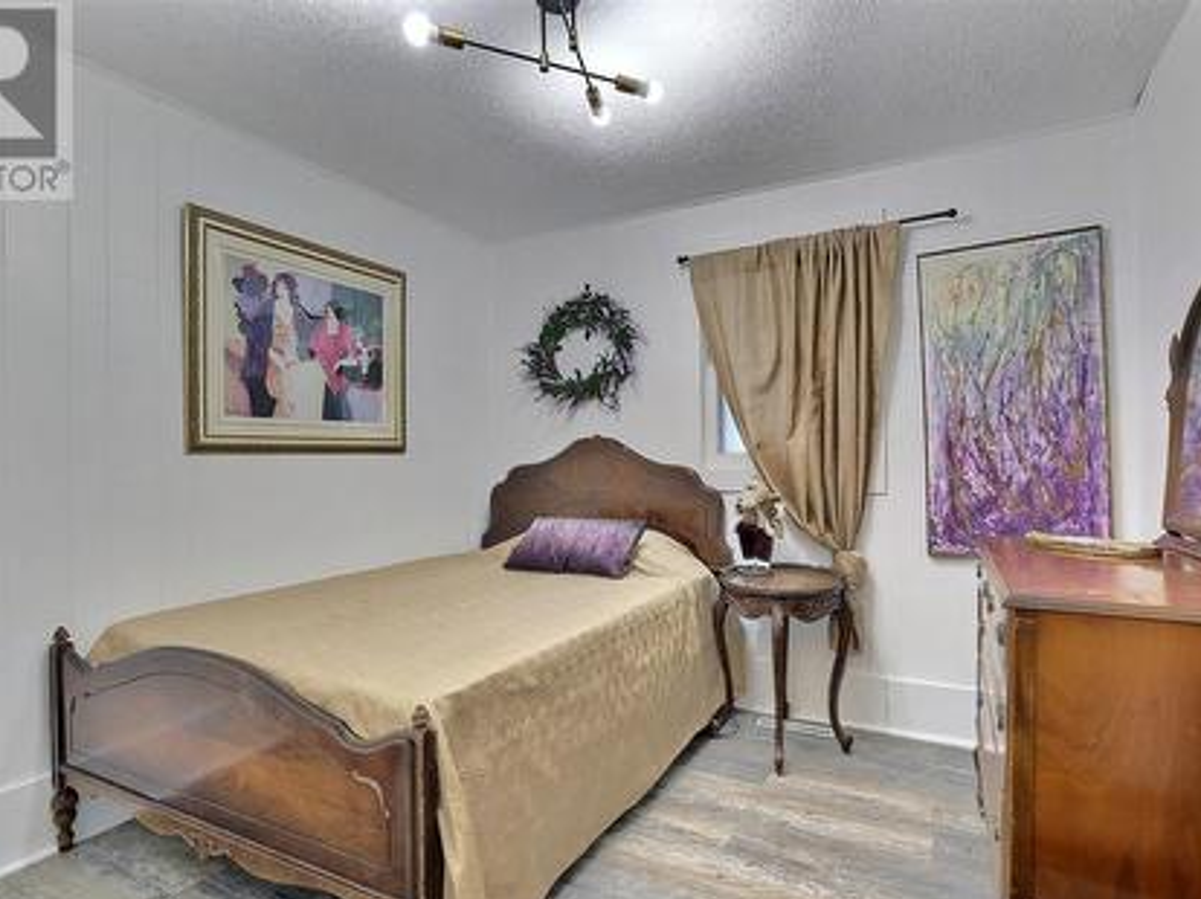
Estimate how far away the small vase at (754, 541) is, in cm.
300.0
